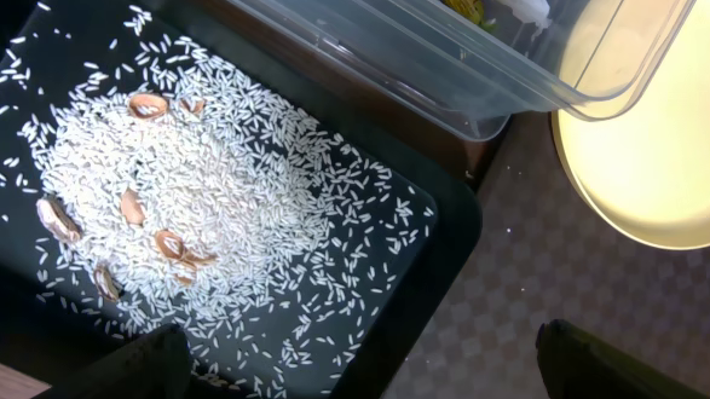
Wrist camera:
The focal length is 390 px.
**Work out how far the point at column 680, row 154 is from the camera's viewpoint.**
That's 26 centimeters.

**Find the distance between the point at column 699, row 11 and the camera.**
That's 25 centimeters.

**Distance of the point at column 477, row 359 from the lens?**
I'd estimate 26 centimeters.

